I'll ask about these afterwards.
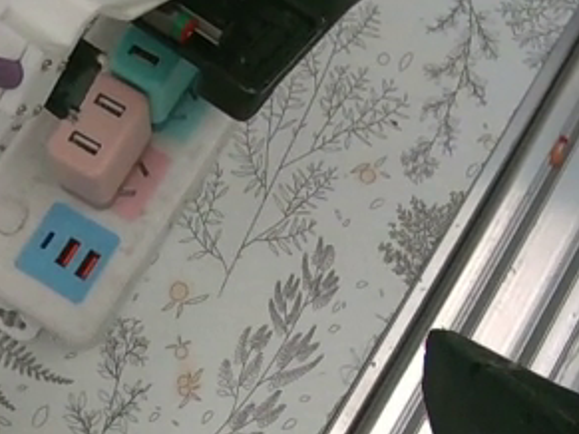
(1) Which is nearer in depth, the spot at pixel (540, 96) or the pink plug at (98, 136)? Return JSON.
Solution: {"result": "pink plug at (98, 136)"}
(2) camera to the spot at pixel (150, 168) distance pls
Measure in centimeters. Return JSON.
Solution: {"result_cm": 34}
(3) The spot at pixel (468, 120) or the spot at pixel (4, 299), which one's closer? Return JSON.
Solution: {"result": "spot at pixel (4, 299)"}
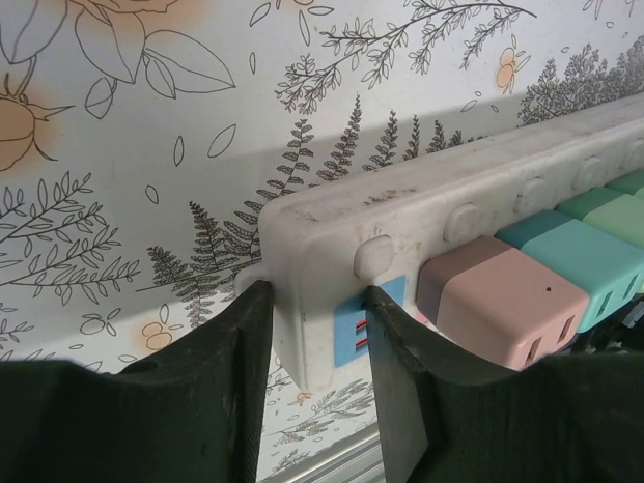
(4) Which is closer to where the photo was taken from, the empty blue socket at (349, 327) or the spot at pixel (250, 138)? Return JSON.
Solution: {"result": "spot at pixel (250, 138)"}
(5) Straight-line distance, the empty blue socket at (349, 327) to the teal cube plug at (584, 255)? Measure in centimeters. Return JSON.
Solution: {"result_cm": 10}
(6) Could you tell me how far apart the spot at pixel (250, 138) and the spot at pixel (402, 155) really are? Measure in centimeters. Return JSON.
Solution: {"result_cm": 7}
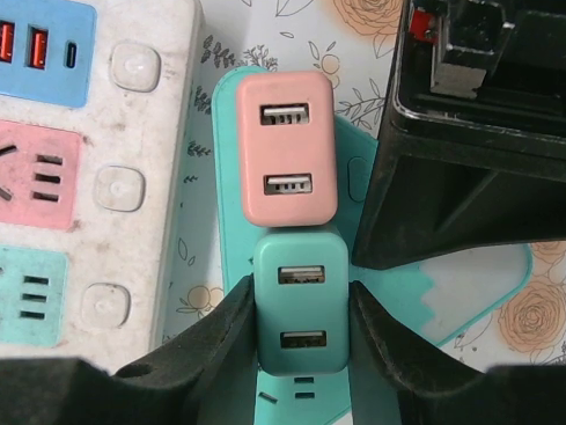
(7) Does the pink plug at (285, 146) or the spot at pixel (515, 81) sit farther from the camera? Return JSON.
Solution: {"result": "pink plug at (285, 146)"}
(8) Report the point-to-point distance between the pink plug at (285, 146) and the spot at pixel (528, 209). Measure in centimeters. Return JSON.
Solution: {"result_cm": 7}
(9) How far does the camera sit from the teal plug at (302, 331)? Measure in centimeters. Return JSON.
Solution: {"result_cm": 12}
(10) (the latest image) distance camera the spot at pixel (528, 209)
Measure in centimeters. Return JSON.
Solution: {"result_cm": 12}
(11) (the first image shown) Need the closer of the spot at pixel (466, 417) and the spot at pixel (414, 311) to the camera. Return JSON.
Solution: {"result": "spot at pixel (466, 417)"}
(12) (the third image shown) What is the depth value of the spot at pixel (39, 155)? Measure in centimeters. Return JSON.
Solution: {"result_cm": 16}
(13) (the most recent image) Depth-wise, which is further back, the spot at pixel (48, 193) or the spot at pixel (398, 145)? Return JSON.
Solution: {"result": "spot at pixel (48, 193)"}
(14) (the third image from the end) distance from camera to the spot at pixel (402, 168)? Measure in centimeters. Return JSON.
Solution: {"result_cm": 39}
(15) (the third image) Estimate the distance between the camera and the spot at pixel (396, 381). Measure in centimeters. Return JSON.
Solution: {"result_cm": 7}
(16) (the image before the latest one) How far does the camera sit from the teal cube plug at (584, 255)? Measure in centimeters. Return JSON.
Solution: {"result_cm": 16}
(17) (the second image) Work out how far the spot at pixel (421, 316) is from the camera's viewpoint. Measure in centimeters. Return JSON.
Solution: {"result_cm": 18}
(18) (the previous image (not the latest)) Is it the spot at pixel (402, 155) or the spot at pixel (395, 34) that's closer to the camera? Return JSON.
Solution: {"result": "spot at pixel (395, 34)"}
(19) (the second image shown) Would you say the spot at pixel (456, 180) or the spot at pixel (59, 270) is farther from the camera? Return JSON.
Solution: {"result": "spot at pixel (456, 180)"}
